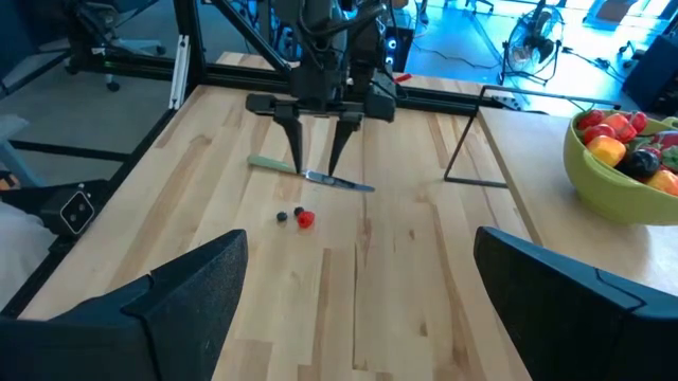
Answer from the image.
<question>How far is the green two-handled bowl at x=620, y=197 from where the picture was taken? Use millimeters.</question>
<answer>That's 301 mm.</answer>
<question>Which way, and how far, should the hand shift sideways to be centered on the green two-handled bowl? Use millimeters.</question>
<answer>It comes to 240 mm right.</answer>
<question>Left/right offset of the red berry at x=307, y=216 with respect to the end effector? Use millimeters.</question>
<answer>53 mm left to line up with the red berry at x=307, y=216.</answer>
